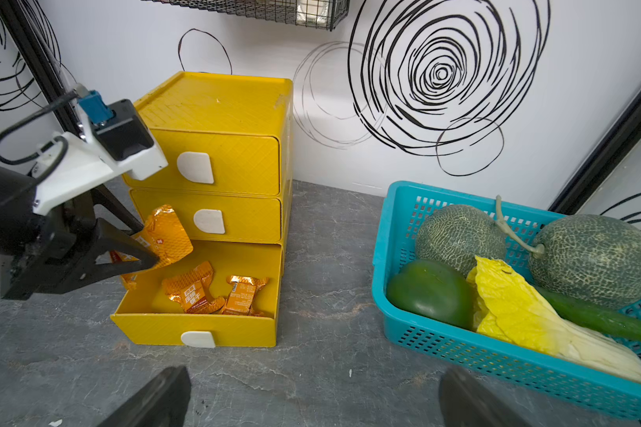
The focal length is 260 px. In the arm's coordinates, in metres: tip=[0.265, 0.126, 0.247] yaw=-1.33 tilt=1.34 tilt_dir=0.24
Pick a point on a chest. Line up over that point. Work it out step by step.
Chest: at (225, 100)
Where the gripper would land: below the image
Gap right in the image ≈ -0.121 m
Gap up in the image ≈ 0.330 m
Image right, in the arm's axes = (cos(yaw), sin(yaw)) = (cos(-1.33), sin(-1.33)) = (0.238, -0.971)
Image up, in the arm's axes = (-sin(yaw), cos(yaw)) = (0.971, 0.238)
Move = gap right × image right + gap up × image up = -0.121 × (0.238, -0.971) + 0.330 × (0.971, 0.238) = (0.292, 0.196) m
Goal = tip + move = (0.265, 0.126) + (0.292, 0.196) = (0.557, 0.322) m
Distance to move = √(0.292² + 0.196²) = 0.352 m
Lined up to begin with (within 0.02 m)? 0.352 ≥ 0.02, so no
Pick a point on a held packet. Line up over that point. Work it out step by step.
Held packet: at (166, 234)
Where the gripper would land: below the image
Gap right in the image ≈ -0.163 m
Gap up in the image ≈ 0.177 m
Image right, in the arm's axes = (cos(yaw), sin(yaw)) = (cos(-1.33), sin(-1.33)) = (0.238, -0.971)
Image up, in the arm's axes = (-sin(yaw), cos(yaw)) = (0.971, 0.238)
Move = gap right × image right + gap up × image up = -0.163 × (0.238, -0.971) + 0.177 × (0.971, 0.238) = (0.133, 0.200) m
Goal = tip + move = (0.265, 0.126) + (0.133, 0.200) = (0.398, 0.326) m
Distance to move = √(0.133² + 0.200²) = 0.240 m
Lined up to begin with (within 0.02 m)? 0.240 ≥ 0.02, so no
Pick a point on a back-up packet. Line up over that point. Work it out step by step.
Back-up packet: at (243, 296)
Where the gripper would land: below the image
Gap right in the image ≈ -0.097 m
Gap up in the image ≈ 0.189 m
Image right, in the arm's axes = (cos(yaw), sin(yaw)) = (cos(-1.33), sin(-1.33)) = (0.238, -0.971)
Image up, in the arm's axes = (-sin(yaw), cos(yaw)) = (0.971, 0.238)
Move = gap right × image right + gap up × image up = -0.097 × (0.238, -0.971) + 0.189 × (0.971, 0.238) = (0.160, 0.139) m
Goal = tip + move = (0.265, 0.126) + (0.160, 0.139) = (0.425, 0.265) m
Distance to move = √(0.160² + 0.139²) = 0.212 m
Lined up to begin with (within 0.02 m)? 0.212 ≥ 0.02, so no
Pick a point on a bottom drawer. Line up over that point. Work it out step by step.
Bottom drawer: at (230, 330)
Where the gripper would land: below the image
Gap right in the image ≈ -0.099 m
Gap up in the image ≈ 0.129 m
Image right, in the arm's axes = (cos(yaw), sin(yaw)) = (cos(-1.33), sin(-1.33)) = (0.238, -0.971)
Image up, in the arm's axes = (-sin(yaw), cos(yaw)) = (0.971, 0.238)
Move = gap right × image right + gap up × image up = -0.099 × (0.238, -0.971) + 0.129 × (0.971, 0.238) = (0.102, 0.127) m
Goal = tip + move = (0.265, 0.126) + (0.102, 0.127) = (0.367, 0.253) m
Distance to move = √(0.102² + 0.127²) = 0.163 m
Lined up to begin with (within 0.02 m)? 0.163 ≥ 0.02, so no
